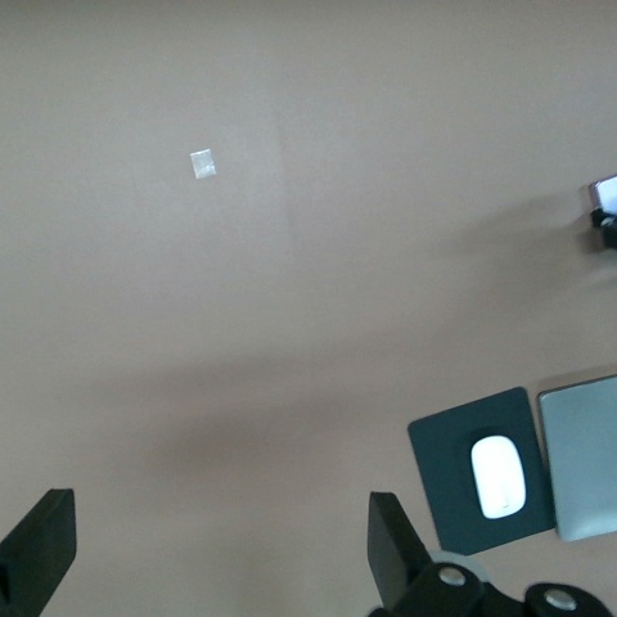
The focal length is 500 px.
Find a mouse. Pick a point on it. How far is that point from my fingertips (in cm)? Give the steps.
Where the fingertips would meet: pixel (223, 502), depth ≈ 16.4 cm
Mouse: pixel (495, 455), depth ≈ 62.9 cm
Ahead = object depth − fingertip depth = 62.9 − 16.4 = 46.5 cm
Right of the fingertips ≈ 31.6 cm
Down from the fingertips ≈ 11.8 cm
Straight-line distance = √(ahead² + right² + down²) = √(46.5² + 31.6² + 11.8²) = 57.4 cm
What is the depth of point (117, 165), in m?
0.582
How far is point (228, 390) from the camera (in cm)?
62.2
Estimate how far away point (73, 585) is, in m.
0.650
